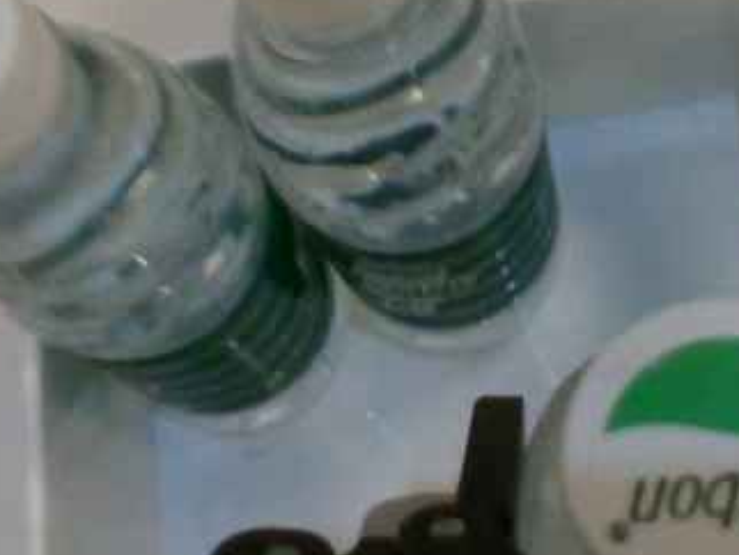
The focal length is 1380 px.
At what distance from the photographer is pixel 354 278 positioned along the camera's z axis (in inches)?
12.82

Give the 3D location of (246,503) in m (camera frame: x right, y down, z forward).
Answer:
(-0.034, 0.062, 0.388)

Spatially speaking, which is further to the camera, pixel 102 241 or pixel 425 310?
pixel 425 310

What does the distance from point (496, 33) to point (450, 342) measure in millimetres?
128

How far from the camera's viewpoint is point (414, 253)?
29.5 cm

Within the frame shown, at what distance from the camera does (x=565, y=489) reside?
0.155m

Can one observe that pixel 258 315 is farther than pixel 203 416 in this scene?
No

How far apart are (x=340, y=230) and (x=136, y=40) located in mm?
176

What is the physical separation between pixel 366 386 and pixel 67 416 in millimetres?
87

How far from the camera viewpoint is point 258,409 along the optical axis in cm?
36.2

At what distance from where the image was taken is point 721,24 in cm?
34.3

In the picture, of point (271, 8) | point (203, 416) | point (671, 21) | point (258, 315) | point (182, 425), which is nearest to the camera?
point (271, 8)

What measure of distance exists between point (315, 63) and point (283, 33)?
1.0 cm

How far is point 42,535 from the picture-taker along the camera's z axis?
0.313m

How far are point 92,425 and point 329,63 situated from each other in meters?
0.150

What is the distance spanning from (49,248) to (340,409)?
149mm

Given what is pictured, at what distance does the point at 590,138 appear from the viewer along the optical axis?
1.288 ft

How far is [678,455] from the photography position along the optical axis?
0.506 ft

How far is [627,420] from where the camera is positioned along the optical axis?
15.8 cm

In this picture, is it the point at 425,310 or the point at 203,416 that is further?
the point at 203,416

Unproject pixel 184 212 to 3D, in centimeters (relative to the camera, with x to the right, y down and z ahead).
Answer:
(-3.5, -1.2, 26.5)

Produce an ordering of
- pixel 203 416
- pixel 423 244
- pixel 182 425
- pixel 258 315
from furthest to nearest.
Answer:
pixel 182 425, pixel 203 416, pixel 258 315, pixel 423 244

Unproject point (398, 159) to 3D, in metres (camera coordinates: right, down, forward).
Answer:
(0.005, -0.022, 0.262)
